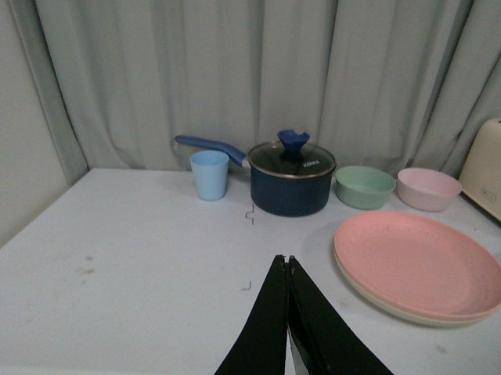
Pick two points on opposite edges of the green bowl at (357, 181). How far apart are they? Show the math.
True span ≈ 11.8 cm
Edges: (336, 187), (394, 187)
Span in the image = 394 - 336 = 58 px
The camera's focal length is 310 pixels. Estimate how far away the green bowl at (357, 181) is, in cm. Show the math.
Depth = focal length * true span / span in the image = 310 * 11.8 / 58 = 63.1 cm
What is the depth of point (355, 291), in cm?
43.4
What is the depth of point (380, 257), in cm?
48.9
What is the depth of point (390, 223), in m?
0.547
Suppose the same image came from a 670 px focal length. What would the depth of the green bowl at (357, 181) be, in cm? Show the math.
Depth = focal length * true span / span in the image = 670 * 11.8 / 58 = 136.3 cm
